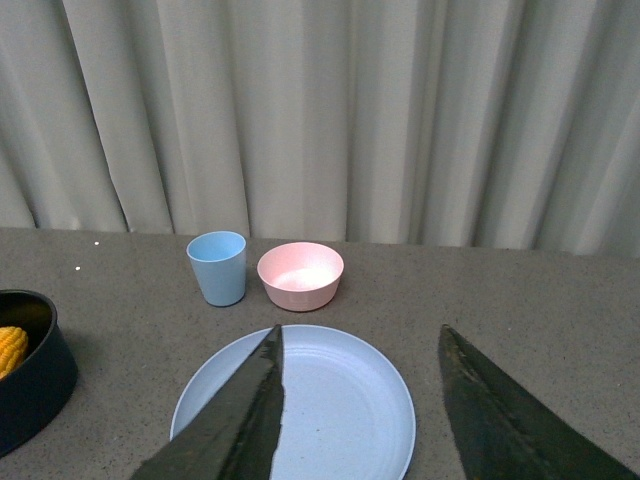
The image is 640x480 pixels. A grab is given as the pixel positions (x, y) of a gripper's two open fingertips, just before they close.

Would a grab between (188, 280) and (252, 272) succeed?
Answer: Yes

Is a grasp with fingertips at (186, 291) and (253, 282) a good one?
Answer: No

